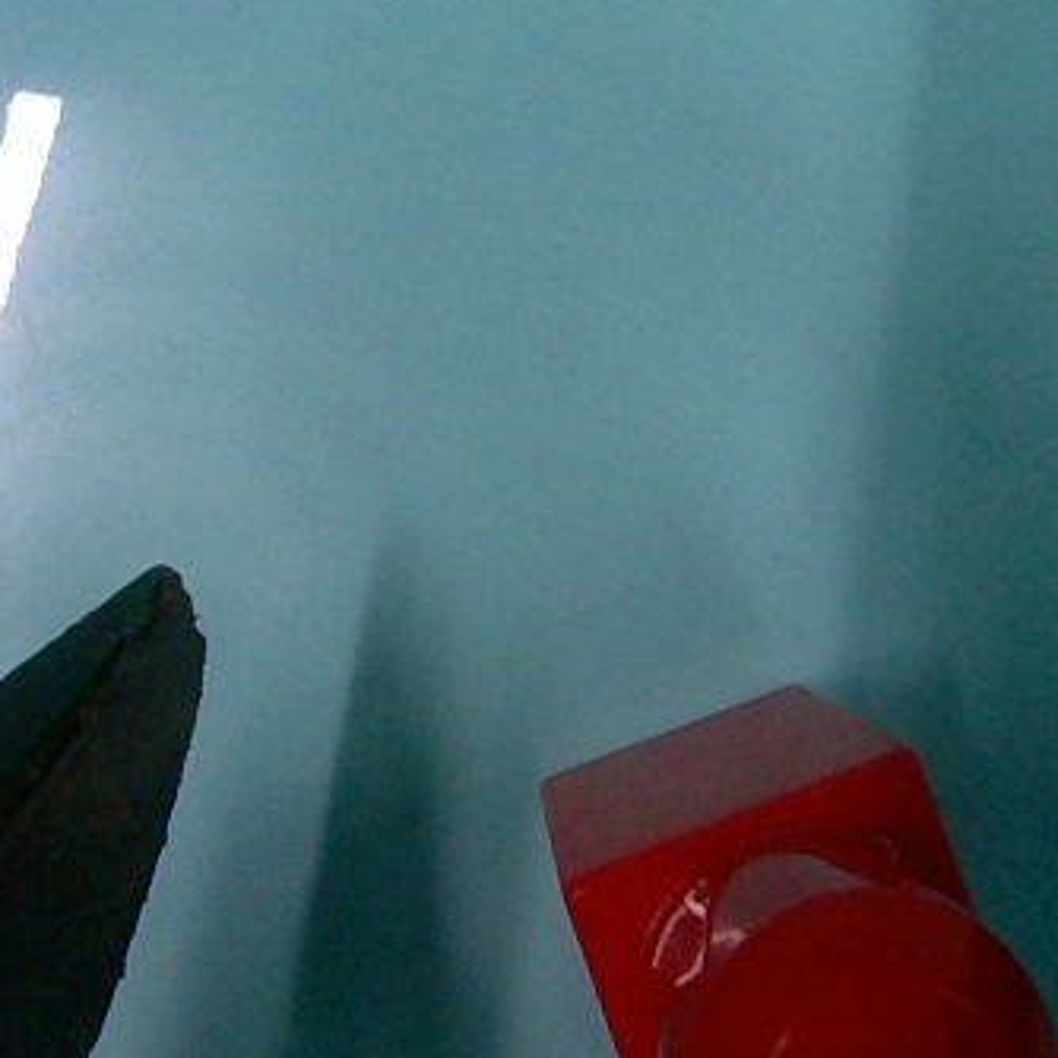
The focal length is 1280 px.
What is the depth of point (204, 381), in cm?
13.2
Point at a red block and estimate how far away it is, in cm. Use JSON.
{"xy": [783, 936], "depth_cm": 8.2}
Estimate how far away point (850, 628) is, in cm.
13.5
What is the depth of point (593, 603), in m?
0.13
